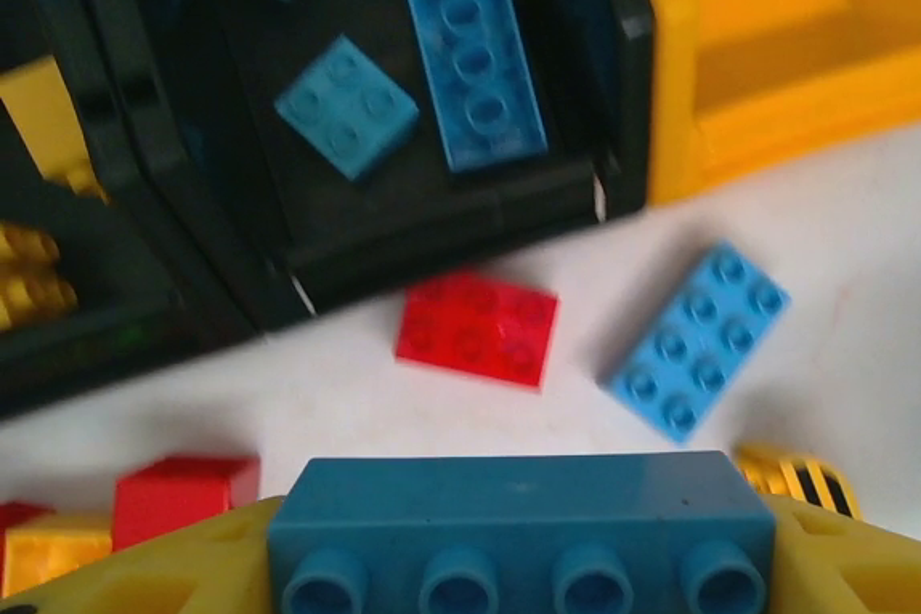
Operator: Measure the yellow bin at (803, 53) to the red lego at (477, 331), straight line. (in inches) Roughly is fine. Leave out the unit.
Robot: 6
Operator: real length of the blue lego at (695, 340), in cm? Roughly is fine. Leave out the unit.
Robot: 6
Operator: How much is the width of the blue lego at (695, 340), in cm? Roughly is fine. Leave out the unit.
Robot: 3
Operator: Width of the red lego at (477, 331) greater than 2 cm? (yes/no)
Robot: yes
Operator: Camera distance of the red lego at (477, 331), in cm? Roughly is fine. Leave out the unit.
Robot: 20
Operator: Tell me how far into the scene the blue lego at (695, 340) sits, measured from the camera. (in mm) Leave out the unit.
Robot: 207
